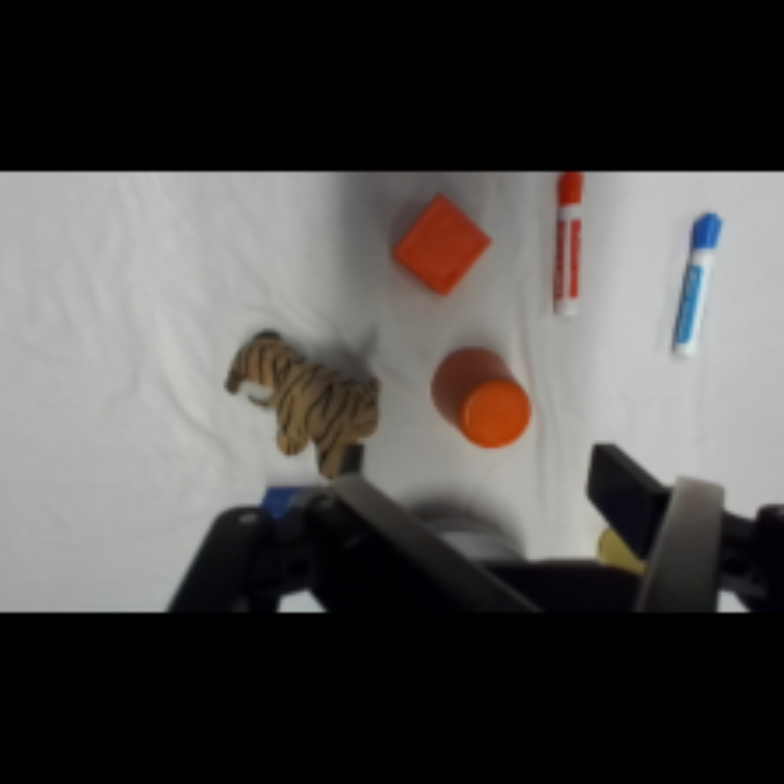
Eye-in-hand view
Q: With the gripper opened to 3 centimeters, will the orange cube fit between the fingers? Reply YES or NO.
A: NO.
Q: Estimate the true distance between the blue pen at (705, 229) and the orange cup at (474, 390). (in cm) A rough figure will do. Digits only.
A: 26
